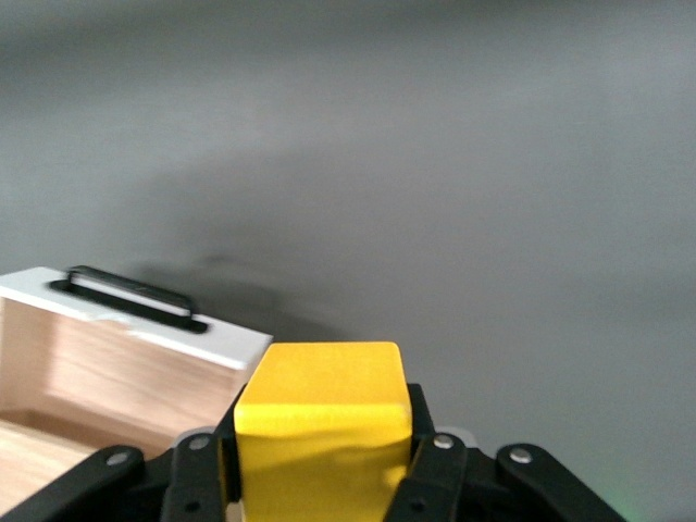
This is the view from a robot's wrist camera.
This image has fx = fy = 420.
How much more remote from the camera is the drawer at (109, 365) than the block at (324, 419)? By about 43.3 centimetres.
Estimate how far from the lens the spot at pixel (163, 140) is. Roughly 57.6 centimetres from the viewpoint.
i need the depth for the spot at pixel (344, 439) Roughly 11.2 centimetres from the viewpoint.
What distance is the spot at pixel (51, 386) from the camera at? 56.5 centimetres from the camera.
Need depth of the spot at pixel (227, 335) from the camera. 49.5 centimetres, roughly.
